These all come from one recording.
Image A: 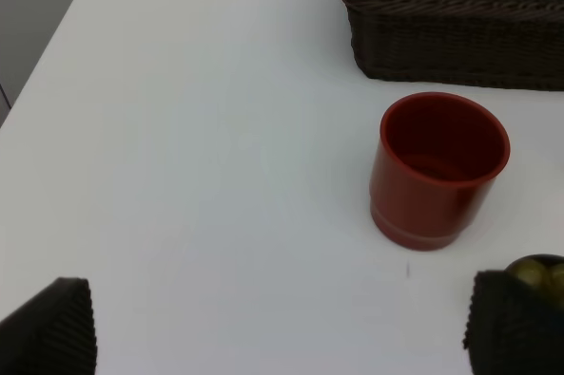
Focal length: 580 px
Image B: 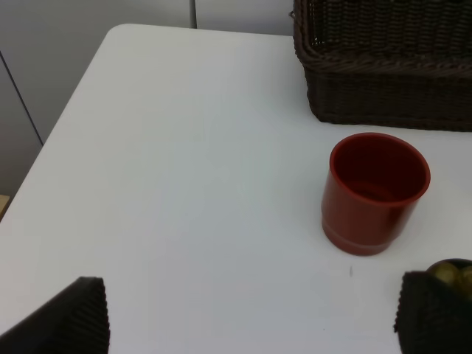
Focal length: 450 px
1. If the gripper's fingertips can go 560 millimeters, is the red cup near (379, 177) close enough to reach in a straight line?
yes
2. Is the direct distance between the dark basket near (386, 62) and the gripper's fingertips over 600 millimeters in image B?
no
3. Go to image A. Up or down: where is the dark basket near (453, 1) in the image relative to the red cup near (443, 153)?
up
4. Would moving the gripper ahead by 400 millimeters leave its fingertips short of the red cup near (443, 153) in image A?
no
